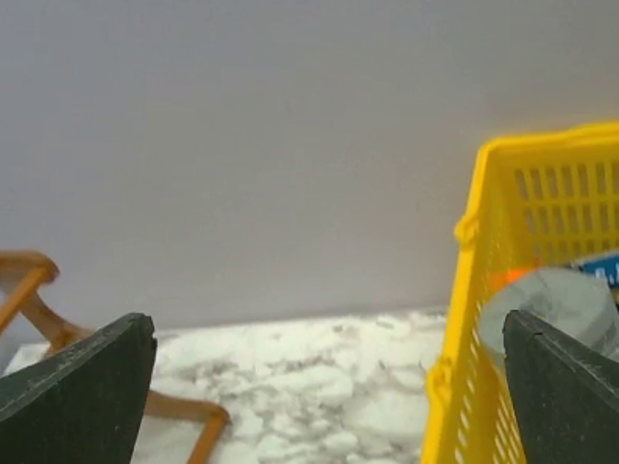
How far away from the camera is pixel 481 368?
49.1 cm

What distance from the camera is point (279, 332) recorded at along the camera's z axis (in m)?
0.881

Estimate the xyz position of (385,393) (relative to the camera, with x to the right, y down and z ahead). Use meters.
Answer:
(0.094, 0.198, 0.743)

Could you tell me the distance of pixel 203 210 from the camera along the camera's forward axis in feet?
2.585

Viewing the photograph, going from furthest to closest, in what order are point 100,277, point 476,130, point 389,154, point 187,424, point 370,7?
point 100,277 → point 187,424 → point 389,154 → point 476,130 → point 370,7

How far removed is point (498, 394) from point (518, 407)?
1.395 ft

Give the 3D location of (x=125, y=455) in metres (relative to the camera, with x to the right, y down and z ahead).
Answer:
(-0.039, 0.048, 0.132)

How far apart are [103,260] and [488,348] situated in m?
0.610

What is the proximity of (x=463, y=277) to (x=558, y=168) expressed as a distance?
194 mm

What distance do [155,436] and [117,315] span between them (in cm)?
23.3

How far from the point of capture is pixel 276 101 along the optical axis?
0.661 metres

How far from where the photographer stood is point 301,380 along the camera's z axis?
80.3 cm

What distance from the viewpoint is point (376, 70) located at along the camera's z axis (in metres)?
0.614

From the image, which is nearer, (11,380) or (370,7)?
(11,380)

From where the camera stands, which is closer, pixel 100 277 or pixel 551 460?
pixel 551 460

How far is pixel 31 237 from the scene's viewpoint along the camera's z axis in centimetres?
88.8

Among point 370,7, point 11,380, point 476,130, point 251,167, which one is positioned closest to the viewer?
point 11,380

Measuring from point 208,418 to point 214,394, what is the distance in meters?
0.055

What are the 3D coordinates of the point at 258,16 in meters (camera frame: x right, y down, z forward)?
(-0.049, -0.209, 0.601)

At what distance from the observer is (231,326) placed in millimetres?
927

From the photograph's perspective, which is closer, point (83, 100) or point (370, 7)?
point (370, 7)

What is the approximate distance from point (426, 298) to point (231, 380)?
289 millimetres

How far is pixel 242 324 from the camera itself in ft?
3.016
